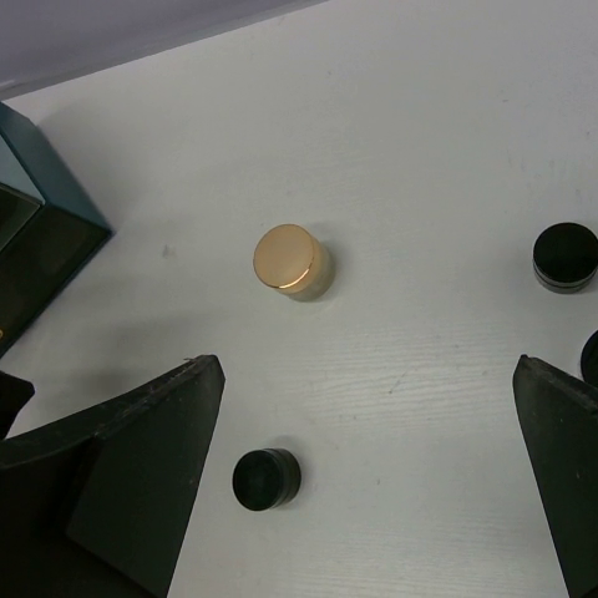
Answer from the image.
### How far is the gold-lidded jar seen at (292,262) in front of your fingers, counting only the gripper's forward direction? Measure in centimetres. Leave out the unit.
19.8

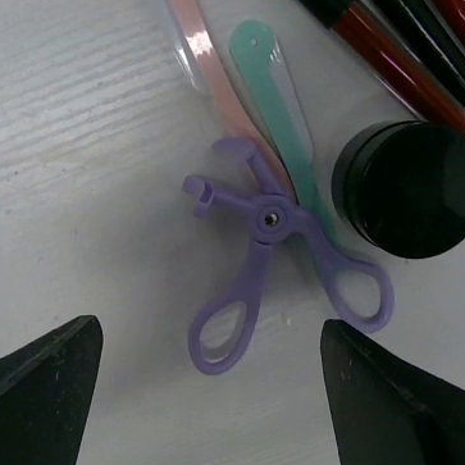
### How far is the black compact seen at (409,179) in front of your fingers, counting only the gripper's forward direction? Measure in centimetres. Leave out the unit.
4.2

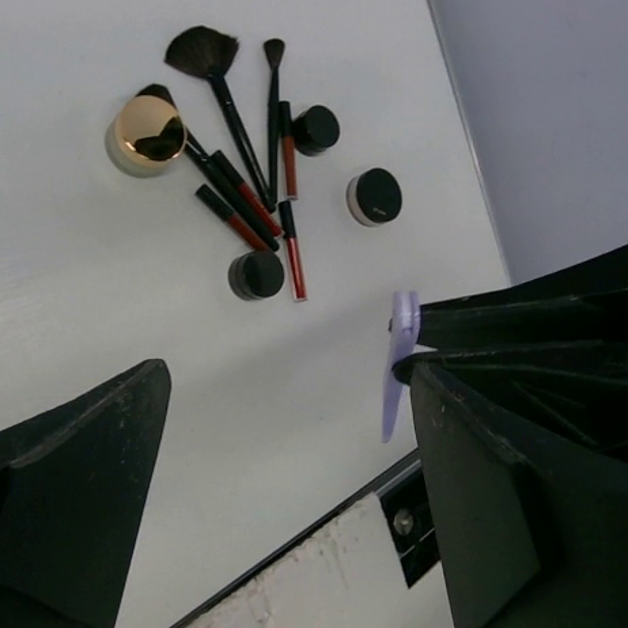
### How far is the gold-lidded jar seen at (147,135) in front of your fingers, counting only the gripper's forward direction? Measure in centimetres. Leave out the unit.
29.6

